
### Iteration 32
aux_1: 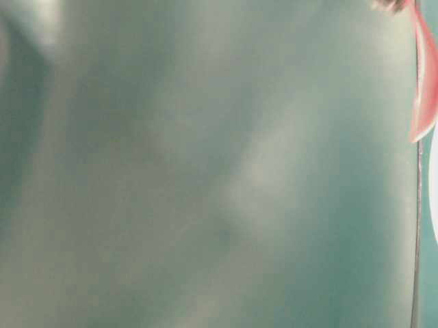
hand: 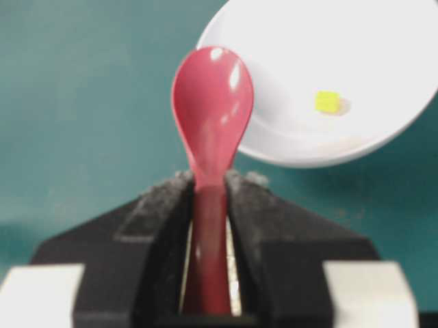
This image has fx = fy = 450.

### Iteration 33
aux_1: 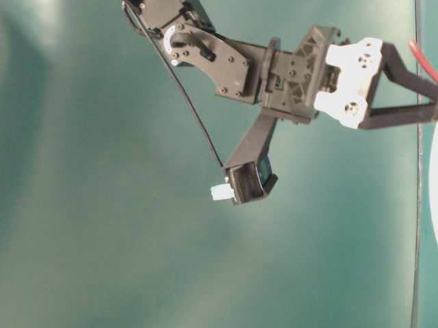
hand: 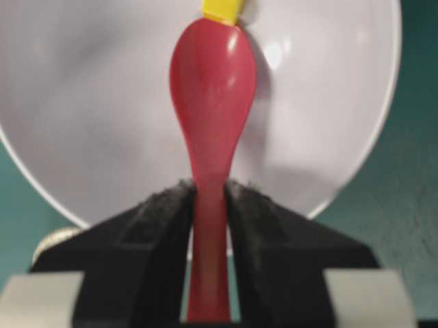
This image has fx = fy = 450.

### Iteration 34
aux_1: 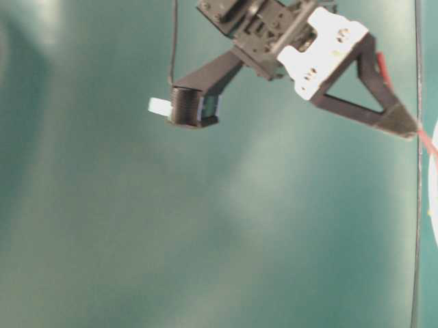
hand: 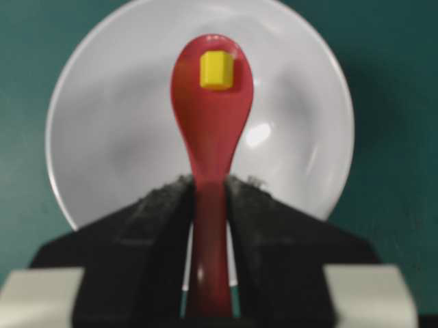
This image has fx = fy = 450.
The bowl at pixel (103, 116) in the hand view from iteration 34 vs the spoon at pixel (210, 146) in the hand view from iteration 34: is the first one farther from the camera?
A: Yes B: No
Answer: A
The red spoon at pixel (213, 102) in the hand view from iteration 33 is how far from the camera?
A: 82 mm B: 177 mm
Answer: B
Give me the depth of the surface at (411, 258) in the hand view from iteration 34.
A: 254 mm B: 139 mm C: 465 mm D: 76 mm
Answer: A
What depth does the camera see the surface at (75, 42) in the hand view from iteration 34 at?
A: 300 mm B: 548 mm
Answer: A
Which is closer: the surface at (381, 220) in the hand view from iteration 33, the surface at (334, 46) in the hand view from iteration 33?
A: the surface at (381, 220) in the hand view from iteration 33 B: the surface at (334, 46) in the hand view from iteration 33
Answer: B
